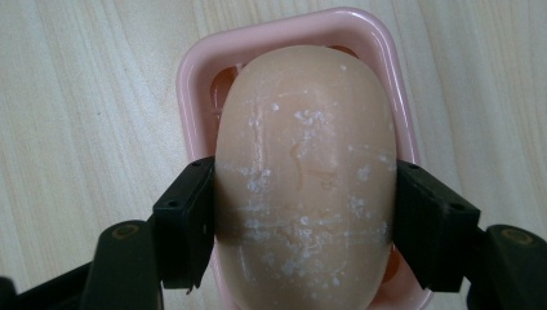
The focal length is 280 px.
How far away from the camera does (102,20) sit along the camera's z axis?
0.14m

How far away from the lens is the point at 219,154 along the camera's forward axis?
0.258 ft

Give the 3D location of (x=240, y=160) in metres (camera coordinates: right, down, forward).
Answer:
(-0.008, 0.002, 0.073)

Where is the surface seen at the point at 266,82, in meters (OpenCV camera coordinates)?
(-0.002, -0.019, 0.074)

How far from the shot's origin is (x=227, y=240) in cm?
7.8

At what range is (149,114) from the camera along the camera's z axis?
0.14 meters

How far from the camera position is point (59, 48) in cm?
14.1

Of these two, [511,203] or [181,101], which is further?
[511,203]

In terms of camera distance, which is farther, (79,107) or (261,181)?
(79,107)

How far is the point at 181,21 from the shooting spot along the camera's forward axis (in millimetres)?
140

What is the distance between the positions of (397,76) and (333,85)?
4.8cm

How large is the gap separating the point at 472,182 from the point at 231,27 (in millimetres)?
143

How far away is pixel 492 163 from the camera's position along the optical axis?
5.44 inches

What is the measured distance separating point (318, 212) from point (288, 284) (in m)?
0.02

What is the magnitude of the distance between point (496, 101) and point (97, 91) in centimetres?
19.9

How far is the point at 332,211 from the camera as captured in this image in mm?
69

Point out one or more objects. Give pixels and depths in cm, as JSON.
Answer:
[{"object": "pale soap bar", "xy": [303, 187], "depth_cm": 6.9}, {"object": "dish", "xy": [194, 71], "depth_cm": 10.7}]

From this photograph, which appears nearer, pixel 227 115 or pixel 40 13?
pixel 227 115
